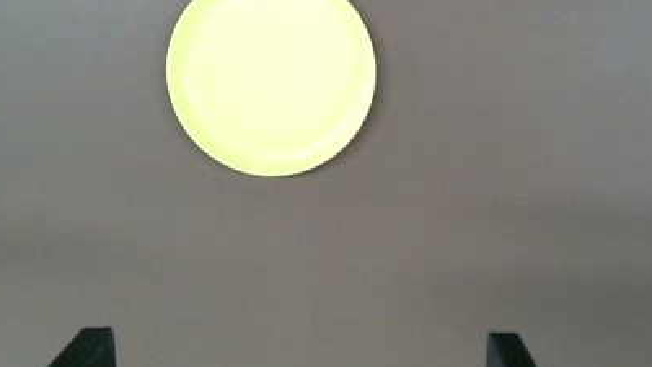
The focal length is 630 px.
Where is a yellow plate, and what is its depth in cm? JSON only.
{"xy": [271, 51], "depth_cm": 56.0}
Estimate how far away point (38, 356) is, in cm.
60.4
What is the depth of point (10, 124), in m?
0.581
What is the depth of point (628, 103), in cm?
56.0
